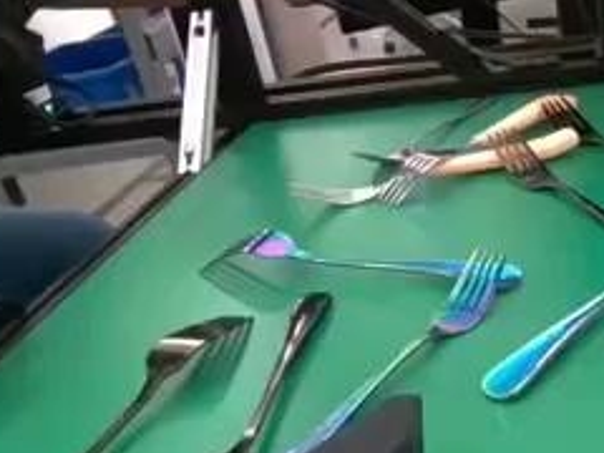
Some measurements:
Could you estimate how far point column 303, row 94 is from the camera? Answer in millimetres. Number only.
821
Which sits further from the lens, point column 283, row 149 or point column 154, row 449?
point column 283, row 149
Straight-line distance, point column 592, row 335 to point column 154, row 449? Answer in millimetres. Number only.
194
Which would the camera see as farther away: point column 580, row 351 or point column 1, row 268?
point column 1, row 268
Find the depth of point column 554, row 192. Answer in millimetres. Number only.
496
